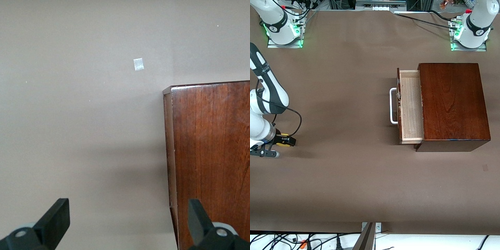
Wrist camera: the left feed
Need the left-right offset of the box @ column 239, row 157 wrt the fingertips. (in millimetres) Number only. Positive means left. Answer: -183
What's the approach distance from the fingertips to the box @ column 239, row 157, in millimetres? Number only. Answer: 192
